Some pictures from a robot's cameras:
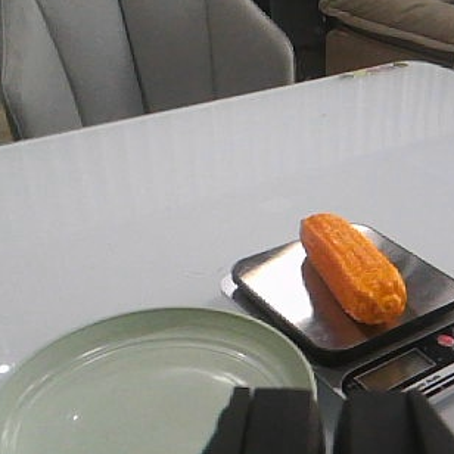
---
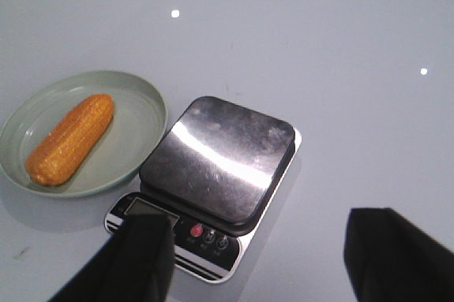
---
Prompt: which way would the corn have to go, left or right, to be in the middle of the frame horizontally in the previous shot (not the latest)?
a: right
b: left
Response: b

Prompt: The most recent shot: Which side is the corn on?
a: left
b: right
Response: a

